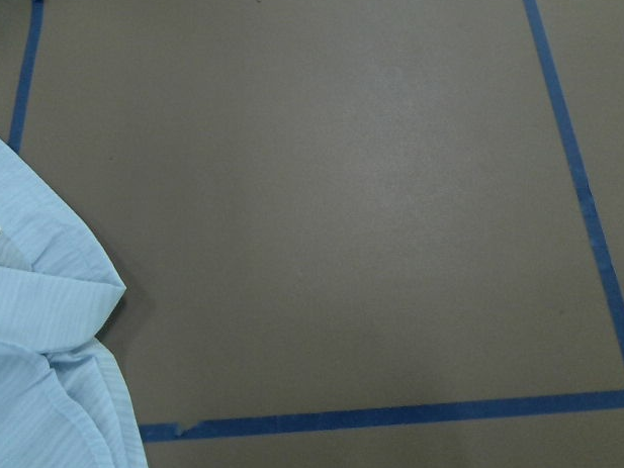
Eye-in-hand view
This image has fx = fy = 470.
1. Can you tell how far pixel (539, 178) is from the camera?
12.4 inches
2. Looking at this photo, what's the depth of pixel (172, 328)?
11.4 inches
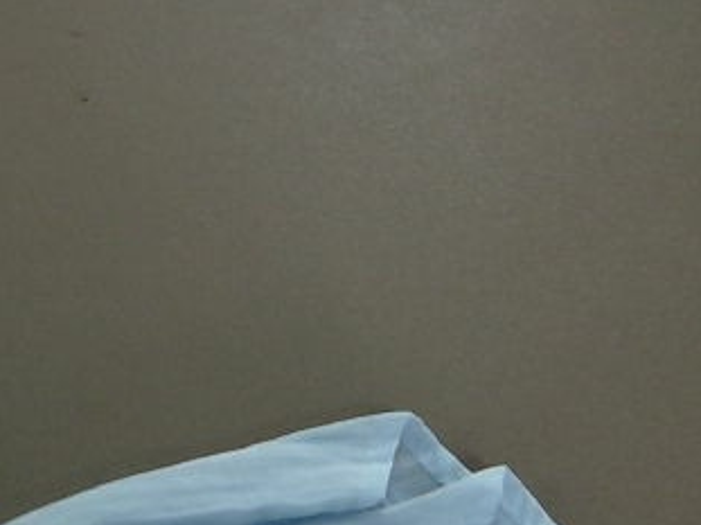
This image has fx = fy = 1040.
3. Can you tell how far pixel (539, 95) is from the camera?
10.9 inches
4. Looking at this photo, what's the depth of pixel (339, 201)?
10.5 inches
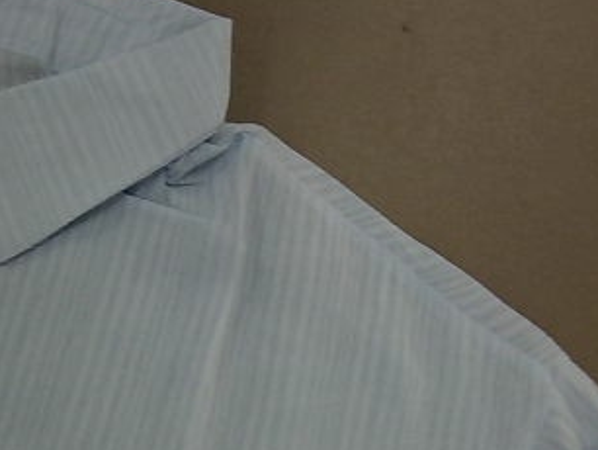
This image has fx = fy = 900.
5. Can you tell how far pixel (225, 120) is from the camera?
13.9 inches
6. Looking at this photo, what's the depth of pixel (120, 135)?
13.4 inches
